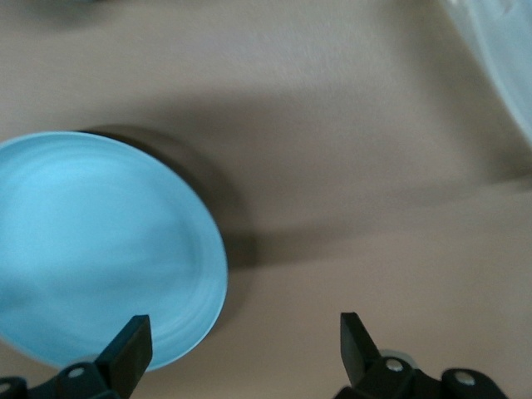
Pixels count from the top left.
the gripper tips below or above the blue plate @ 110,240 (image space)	Below
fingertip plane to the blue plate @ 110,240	9 cm
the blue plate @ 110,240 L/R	Left
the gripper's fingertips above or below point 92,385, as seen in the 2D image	Above
